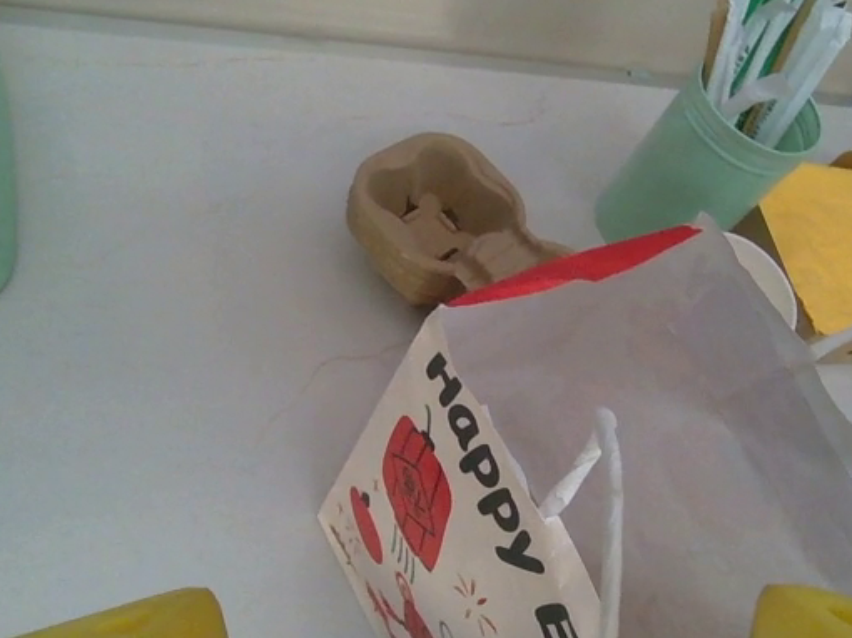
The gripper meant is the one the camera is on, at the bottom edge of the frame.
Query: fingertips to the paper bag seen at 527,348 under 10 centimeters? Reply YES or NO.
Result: NO
